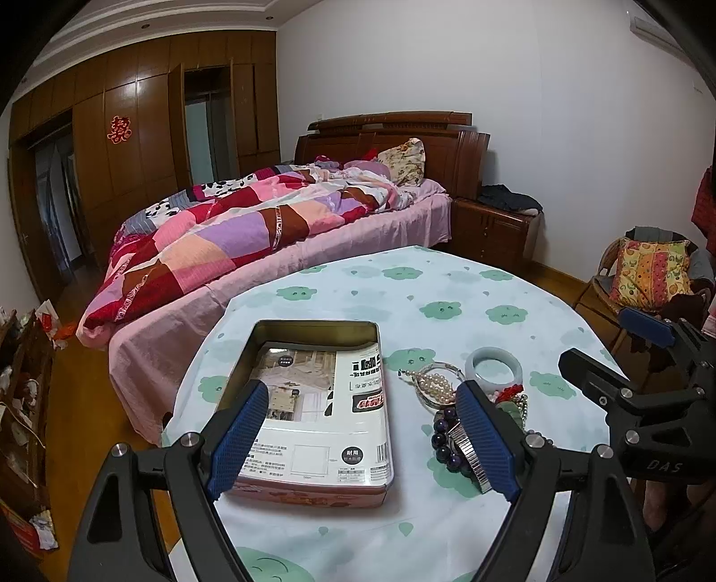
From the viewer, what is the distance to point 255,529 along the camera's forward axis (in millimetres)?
155

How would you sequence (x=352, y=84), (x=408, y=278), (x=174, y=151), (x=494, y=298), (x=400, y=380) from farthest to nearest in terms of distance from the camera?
(x=174, y=151) → (x=352, y=84) → (x=408, y=278) → (x=494, y=298) → (x=400, y=380)

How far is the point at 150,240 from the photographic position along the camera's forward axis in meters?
0.935

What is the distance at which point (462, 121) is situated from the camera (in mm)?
1486

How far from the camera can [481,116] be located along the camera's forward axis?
1.466m

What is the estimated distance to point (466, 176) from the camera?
5.212 ft

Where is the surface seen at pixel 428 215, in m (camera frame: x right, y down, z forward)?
(0.391, -0.539, 1.494)

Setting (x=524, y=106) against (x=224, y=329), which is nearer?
(x=224, y=329)

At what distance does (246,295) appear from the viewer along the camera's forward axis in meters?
0.460

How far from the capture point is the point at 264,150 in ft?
9.862

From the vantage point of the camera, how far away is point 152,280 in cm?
69.3

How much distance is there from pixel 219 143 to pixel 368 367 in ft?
12.735

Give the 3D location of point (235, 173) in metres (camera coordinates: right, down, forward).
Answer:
(-1.560, -1.668, 2.862)

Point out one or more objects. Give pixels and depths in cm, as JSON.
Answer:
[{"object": "tin", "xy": [313, 403], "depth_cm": 27.6}]

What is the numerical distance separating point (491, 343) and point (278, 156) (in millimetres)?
3785

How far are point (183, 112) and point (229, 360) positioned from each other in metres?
3.081

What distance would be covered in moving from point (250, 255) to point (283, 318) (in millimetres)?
615

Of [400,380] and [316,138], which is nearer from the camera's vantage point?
[400,380]
